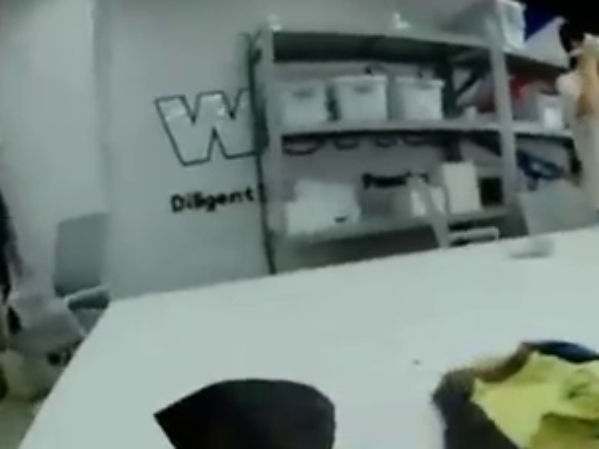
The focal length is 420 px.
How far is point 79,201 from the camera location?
84.48 inches

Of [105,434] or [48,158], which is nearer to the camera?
[105,434]

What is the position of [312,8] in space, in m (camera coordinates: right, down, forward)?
(0.074, -1.539, 2.700)

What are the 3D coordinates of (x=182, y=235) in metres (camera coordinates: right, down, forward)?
(-0.736, 0.057, 2.570)

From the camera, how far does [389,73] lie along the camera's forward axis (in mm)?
2888

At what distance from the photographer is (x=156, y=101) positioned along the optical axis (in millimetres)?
2480

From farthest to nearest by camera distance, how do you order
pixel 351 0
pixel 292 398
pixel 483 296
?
1. pixel 351 0
2. pixel 483 296
3. pixel 292 398

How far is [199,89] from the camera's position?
2.548 m

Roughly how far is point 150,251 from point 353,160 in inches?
57.73

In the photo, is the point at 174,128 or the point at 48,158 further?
the point at 174,128

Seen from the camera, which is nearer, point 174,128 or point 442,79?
point 174,128

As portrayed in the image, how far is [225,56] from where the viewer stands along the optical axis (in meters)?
2.573

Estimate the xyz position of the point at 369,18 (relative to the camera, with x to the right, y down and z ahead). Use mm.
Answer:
(494, -1542, 2822)

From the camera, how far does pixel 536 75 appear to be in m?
2.957

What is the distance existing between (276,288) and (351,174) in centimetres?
203.5

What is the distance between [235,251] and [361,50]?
4.992 feet

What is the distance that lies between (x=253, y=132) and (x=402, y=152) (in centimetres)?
107.6

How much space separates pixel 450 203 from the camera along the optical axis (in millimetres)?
2442

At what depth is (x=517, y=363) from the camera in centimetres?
39.1

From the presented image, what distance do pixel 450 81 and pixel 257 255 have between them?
1.985 meters

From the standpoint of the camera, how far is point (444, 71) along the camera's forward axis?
2998mm

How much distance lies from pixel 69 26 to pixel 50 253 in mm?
1360

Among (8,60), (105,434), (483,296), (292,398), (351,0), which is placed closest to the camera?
(292,398)
